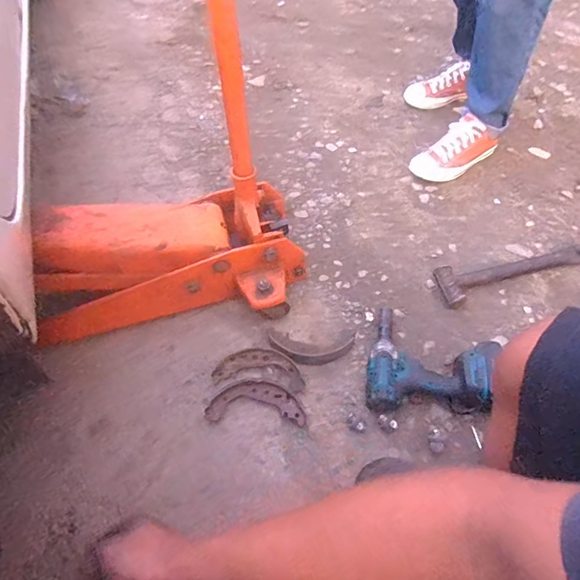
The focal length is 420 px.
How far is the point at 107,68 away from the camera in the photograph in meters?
1.420

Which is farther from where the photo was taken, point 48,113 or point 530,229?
point 48,113

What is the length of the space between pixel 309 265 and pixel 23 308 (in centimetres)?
60.0

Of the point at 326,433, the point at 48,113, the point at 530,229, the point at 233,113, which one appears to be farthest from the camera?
the point at 48,113

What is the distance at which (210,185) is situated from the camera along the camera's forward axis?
3.647 ft

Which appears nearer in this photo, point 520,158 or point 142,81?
point 520,158

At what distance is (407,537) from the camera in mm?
273

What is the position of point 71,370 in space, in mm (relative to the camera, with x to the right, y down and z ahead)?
(-396, 147, 781)

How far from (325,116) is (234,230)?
590 millimetres

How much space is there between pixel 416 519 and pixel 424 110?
3.950 ft

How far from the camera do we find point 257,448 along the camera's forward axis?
707 mm

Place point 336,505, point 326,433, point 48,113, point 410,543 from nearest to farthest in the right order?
1. point 410,543
2. point 336,505
3. point 326,433
4. point 48,113

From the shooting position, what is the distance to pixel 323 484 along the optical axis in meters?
0.686

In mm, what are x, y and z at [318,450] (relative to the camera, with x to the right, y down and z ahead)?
(50, 280, 716)

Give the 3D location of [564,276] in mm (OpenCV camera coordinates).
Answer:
(596, -28, 871)

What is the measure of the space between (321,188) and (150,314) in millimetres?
535

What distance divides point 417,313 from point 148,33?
4.543ft

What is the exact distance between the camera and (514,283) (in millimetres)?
872

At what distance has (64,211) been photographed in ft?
2.455

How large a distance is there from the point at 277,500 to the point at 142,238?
0.499m

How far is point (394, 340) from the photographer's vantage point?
816mm

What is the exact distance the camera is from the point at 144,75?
1.384 meters

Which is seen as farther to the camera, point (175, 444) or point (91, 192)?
point (91, 192)
